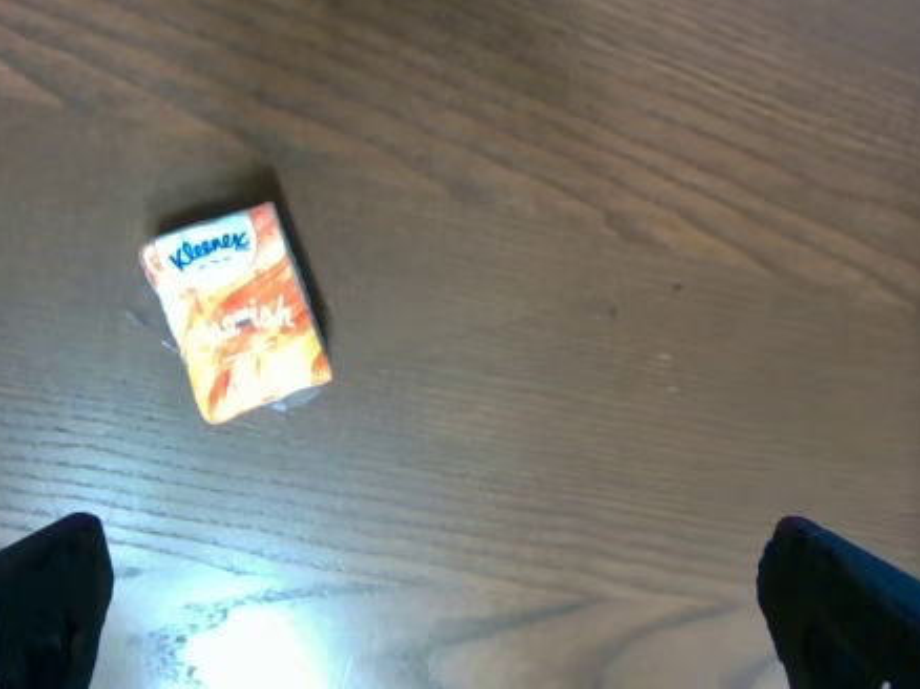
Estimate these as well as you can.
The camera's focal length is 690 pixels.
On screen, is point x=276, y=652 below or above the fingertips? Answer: Point x=276, y=652 appears below the fingertips in the image.
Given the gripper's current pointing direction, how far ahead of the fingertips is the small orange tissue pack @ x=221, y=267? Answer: 16.7 centimeters along the approach axis.
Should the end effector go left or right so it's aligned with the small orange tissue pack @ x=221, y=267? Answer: Left, that's it.
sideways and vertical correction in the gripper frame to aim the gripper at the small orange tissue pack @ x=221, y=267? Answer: It's 7.9 centimeters to the left and 2.5 centimeters down in the gripper's frame.
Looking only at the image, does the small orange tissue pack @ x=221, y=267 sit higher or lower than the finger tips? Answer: In the image, the small orange tissue pack @ x=221, y=267 appears higher than the finger tips.
